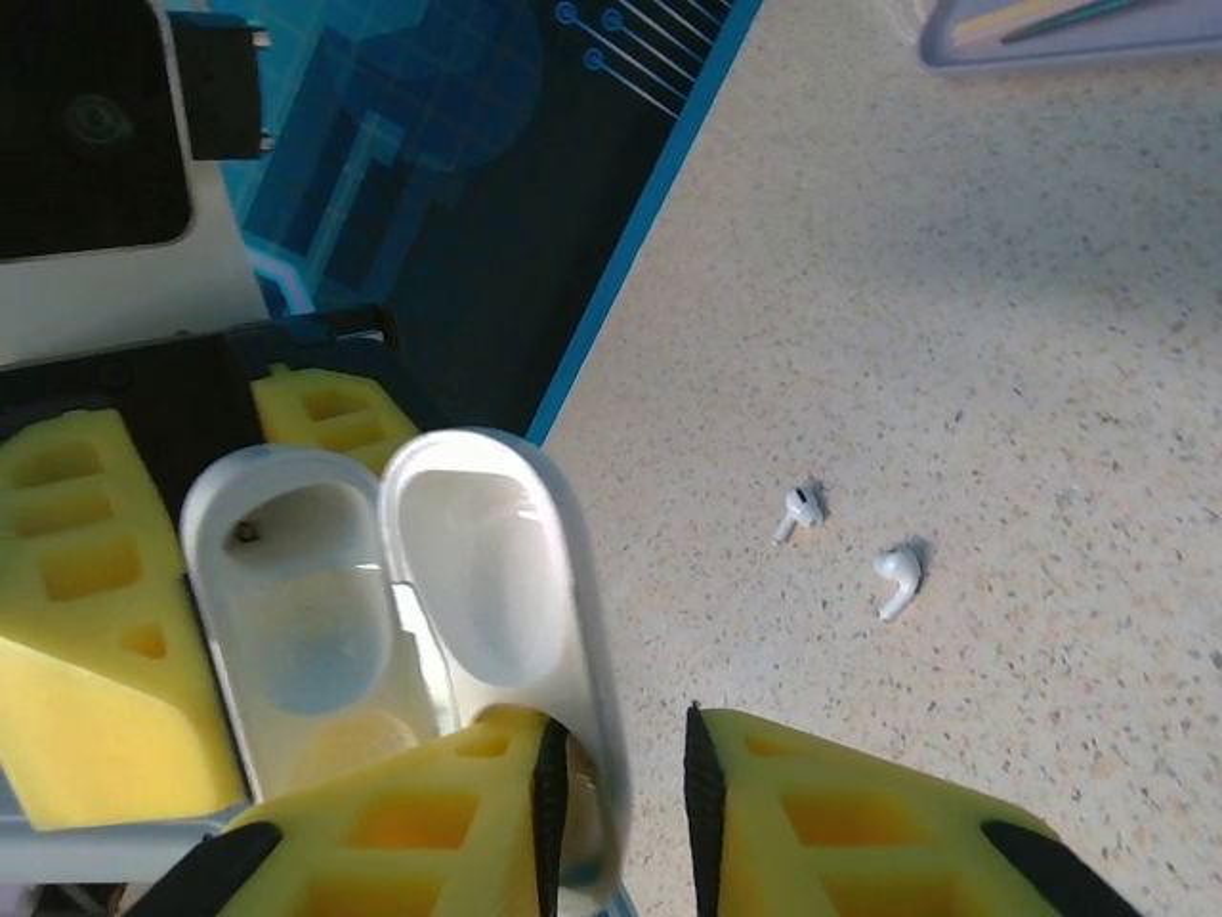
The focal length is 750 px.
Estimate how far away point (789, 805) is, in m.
0.068
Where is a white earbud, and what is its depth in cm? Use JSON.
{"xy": [898, 564], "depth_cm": 31.6}
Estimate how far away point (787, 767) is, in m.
0.072
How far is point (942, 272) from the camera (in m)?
0.365
